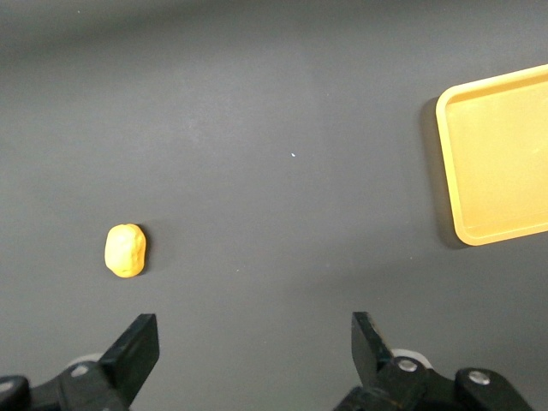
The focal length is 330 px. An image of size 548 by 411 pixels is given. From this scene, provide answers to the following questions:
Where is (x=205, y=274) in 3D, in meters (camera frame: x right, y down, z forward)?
(-0.127, 0.117, 0.594)

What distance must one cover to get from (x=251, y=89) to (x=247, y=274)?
0.318 meters

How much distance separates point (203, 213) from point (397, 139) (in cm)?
35.5

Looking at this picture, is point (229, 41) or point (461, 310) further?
point (461, 310)

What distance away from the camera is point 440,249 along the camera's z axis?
579 millimetres

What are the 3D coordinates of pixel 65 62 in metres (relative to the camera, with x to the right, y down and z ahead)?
(-0.354, -0.247, 0.552)

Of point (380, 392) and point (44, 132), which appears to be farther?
point (44, 132)

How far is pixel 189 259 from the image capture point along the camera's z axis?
0.591 m

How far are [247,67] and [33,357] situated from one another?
0.662 meters

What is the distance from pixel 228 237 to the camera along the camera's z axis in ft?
1.916

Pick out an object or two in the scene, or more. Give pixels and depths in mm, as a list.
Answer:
- potato (125, 250): 545 mm

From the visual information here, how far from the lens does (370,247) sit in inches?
22.87

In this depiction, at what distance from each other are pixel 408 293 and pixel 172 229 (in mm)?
435

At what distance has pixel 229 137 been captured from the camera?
562 mm

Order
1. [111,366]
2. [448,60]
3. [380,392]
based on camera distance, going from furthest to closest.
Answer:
[448,60] > [111,366] > [380,392]

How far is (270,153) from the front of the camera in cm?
56.4

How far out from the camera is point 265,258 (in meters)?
0.587

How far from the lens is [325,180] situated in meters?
0.568
